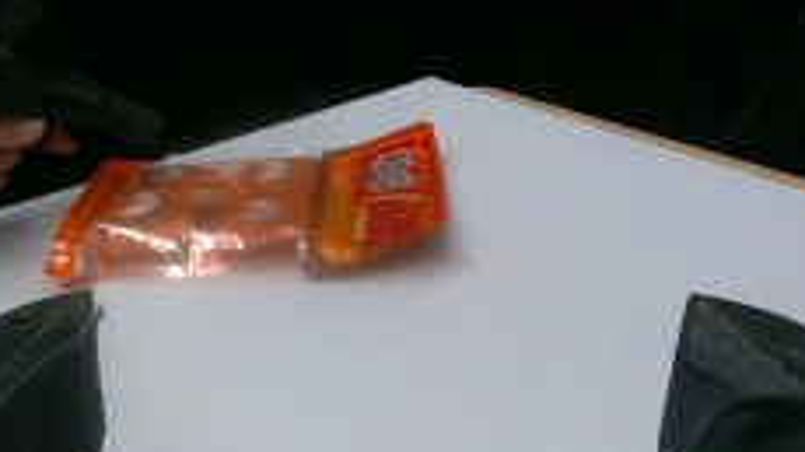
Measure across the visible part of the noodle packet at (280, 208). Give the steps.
Real size ≈ 25.9 cm
Opposite edges: (53, 237), (442, 189)
Size in the image = √((442 − 53)² + (237 − 189)²) = 392 px
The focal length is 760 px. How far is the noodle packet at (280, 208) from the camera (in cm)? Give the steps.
Depth = focal length × real size ÷ size in the image = 760 × 25.9 ÷ 392 = 50.2 cm
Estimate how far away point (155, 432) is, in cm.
35.7
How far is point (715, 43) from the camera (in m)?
1.458
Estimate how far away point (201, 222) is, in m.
0.494
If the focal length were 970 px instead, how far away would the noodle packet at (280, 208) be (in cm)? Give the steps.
Depth = focal length × real size ÷ size in the image = 970 × 25.9 ÷ 392 = 64.1 cm
